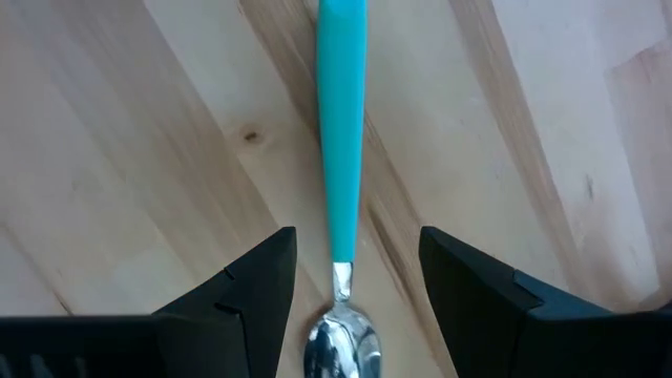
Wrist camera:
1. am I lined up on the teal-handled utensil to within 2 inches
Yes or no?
No.
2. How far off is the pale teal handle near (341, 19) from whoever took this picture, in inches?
About 5 inches.
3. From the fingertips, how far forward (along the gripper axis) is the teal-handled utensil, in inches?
About 1 inch.
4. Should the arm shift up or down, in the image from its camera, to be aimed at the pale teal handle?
Up.
